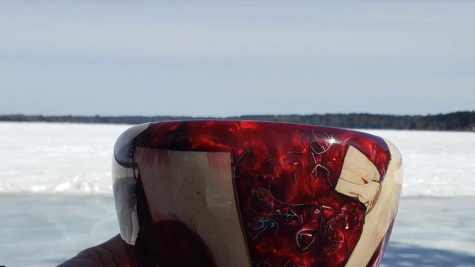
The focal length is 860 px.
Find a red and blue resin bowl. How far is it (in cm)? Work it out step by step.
Location: (254, 230)
Edge pixels: (121, 228), (389, 233)
Span in the image = √((389 − 121)² + (233 − 228)²) = 268 px
Real span ≈ 15.0 cm
Depth = focal length × real span ÷ span in the image = 860 × 15.0 ÷ 268 = 48.1 cm
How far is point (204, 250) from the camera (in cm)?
47.9
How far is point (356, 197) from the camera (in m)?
0.471
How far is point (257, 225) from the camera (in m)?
0.465
